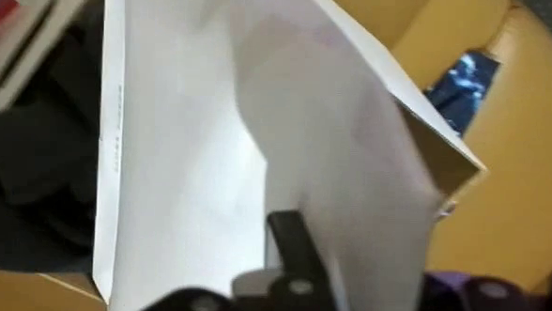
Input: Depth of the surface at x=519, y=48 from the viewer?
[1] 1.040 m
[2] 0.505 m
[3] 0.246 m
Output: [1] 1.040 m
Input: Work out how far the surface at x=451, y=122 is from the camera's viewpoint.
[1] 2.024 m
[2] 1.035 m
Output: [2] 1.035 m
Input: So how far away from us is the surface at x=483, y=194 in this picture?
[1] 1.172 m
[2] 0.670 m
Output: [1] 1.172 m
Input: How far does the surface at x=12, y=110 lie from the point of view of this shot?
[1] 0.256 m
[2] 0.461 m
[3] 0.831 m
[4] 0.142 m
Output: [2] 0.461 m
